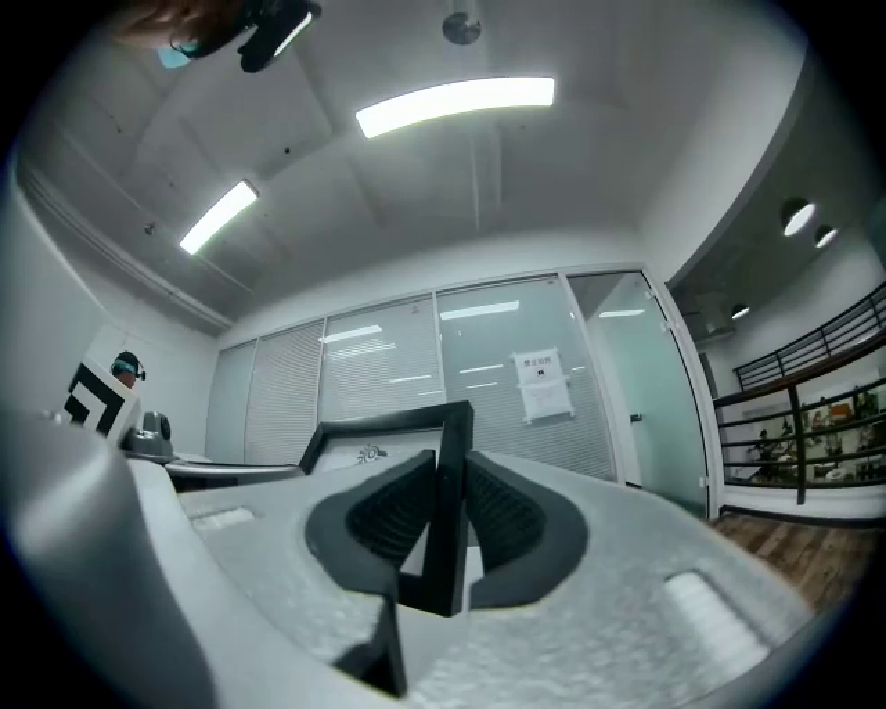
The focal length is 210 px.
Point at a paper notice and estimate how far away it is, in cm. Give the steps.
Position in the image: (543, 387)
Edges: (537, 350), (548, 416)
Size in the image = sqrt((548 - 537)^2 + (416 - 350)^2) = 67 px
Real size: about 48.6 cm
Distance = focal length * real size / size in the image = 210 * 48.6 / 67 = 152.3 cm
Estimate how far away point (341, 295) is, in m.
2.07
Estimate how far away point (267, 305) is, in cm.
228.6
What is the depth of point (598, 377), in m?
1.37
